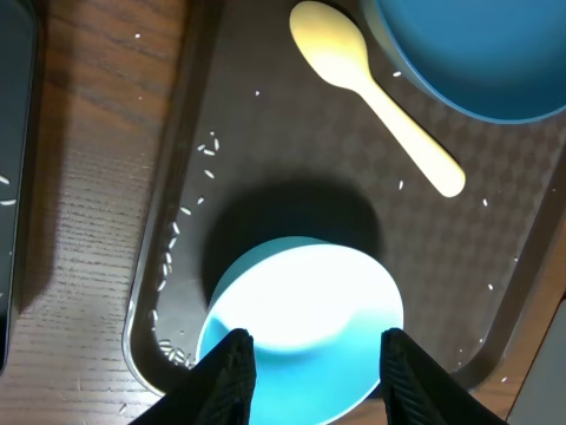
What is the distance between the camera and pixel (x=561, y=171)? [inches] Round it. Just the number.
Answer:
11
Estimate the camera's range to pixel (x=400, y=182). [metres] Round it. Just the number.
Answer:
0.25
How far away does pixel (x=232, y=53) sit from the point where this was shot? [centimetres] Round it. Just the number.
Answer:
20
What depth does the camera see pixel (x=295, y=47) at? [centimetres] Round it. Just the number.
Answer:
21
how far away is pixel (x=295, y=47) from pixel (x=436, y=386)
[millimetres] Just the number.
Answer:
190
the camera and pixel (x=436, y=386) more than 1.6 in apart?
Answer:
yep
